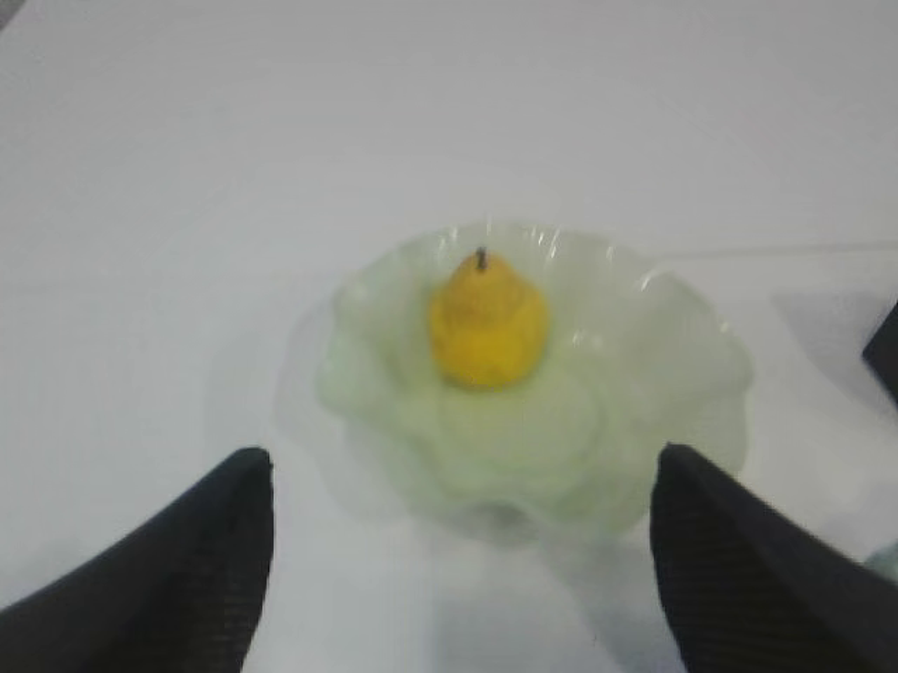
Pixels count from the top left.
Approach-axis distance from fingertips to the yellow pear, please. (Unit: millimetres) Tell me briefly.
About 232 mm along the axis.
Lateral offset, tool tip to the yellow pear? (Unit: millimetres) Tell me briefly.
15 mm to the right, more or less.
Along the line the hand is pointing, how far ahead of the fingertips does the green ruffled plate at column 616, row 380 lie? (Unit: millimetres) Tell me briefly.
Approximately 275 mm.
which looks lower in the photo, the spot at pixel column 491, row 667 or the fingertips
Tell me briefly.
The spot at pixel column 491, row 667 is lower in the photo.
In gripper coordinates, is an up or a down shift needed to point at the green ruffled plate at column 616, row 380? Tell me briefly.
You'd move down.
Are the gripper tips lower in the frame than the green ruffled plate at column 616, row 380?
Yes.
